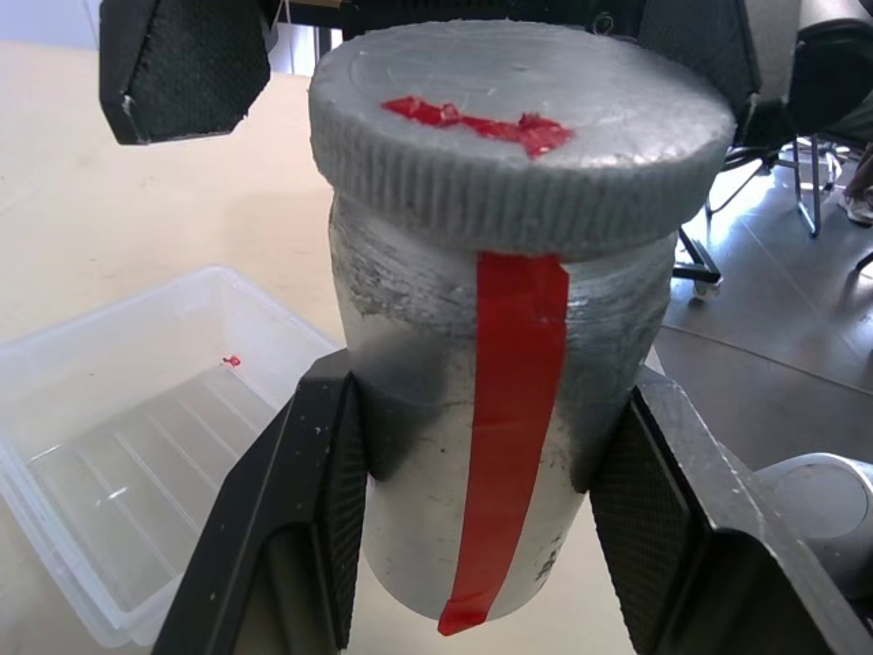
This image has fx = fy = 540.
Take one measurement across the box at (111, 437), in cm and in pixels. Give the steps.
Physical size ~ 13.1 cm
Edges: (38, 557), (216, 268)
Size in pixels = sqrt((216 - 38)**2 + (557 - 268)**2) = 339 px
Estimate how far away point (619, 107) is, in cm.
6.0
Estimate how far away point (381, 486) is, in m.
0.085
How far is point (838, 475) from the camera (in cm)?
32.9
